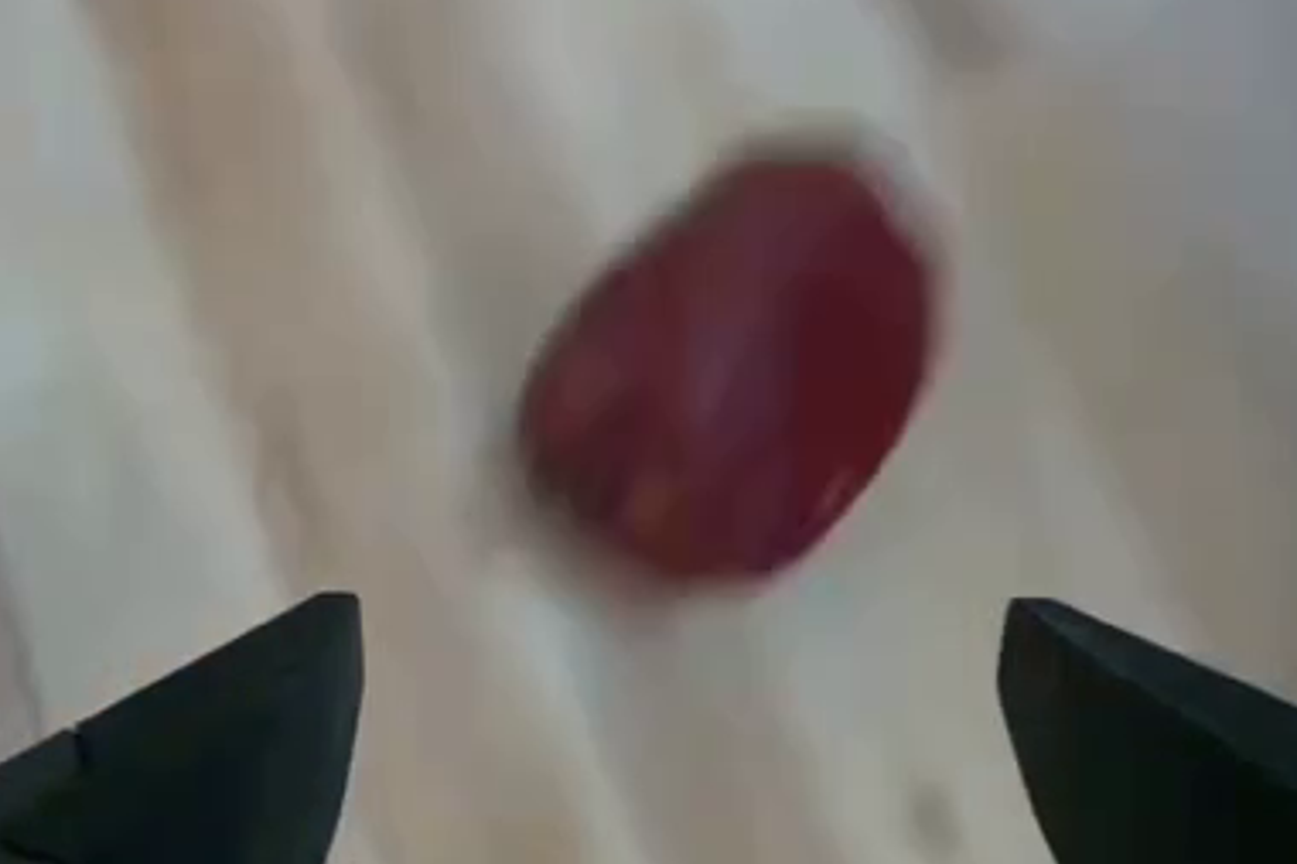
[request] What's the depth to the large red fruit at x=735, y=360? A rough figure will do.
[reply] 172 mm
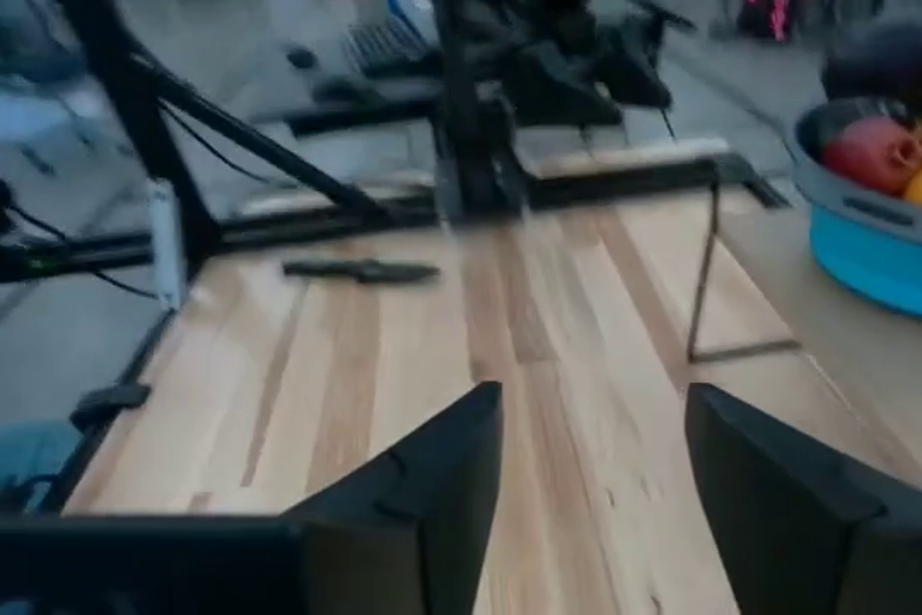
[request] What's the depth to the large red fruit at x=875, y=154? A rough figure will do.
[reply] 278 mm
